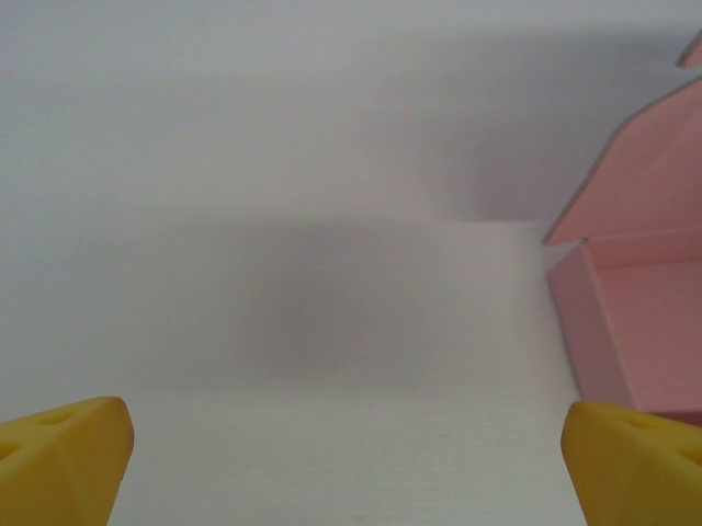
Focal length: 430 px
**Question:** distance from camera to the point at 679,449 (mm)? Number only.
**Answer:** 70

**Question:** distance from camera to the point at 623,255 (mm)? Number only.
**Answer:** 230

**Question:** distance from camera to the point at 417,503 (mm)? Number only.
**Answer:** 205

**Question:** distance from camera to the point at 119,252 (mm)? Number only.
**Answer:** 240

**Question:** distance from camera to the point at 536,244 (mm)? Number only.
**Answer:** 248

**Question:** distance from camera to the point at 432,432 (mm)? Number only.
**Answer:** 215

